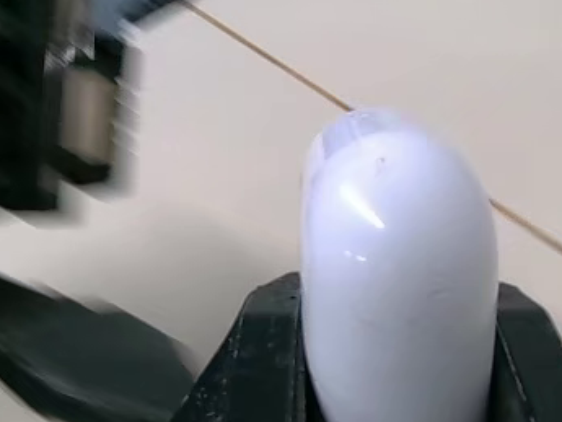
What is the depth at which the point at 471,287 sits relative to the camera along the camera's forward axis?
64 mm

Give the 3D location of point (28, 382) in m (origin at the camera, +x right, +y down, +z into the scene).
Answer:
(-0.044, 0.030, 0.112)

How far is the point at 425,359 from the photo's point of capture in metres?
0.06

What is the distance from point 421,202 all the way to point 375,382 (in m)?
0.02

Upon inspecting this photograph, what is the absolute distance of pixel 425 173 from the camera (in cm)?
6.6

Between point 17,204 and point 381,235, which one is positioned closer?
point 381,235

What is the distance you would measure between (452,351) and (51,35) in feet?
0.34

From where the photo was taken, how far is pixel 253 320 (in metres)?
0.07

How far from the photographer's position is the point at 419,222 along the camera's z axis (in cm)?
6.3

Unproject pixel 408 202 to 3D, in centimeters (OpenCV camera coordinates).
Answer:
(1.3, -0.1, 6.4)

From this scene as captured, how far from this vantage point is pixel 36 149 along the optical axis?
13.0 cm

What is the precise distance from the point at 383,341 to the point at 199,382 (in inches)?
0.74

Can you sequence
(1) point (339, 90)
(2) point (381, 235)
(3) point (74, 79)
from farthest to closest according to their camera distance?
(1) point (339, 90) > (3) point (74, 79) > (2) point (381, 235)

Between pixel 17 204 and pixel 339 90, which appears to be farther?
pixel 339 90

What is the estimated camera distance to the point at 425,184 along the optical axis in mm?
65

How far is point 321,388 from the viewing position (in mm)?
67

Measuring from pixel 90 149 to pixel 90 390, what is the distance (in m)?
0.05

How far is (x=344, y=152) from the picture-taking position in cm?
7.1

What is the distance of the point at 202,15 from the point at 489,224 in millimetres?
516

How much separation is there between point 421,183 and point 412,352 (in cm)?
1.7

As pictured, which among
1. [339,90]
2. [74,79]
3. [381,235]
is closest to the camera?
[381,235]

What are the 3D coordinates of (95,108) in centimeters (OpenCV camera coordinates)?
(-3.9, -2.2, 13.7)
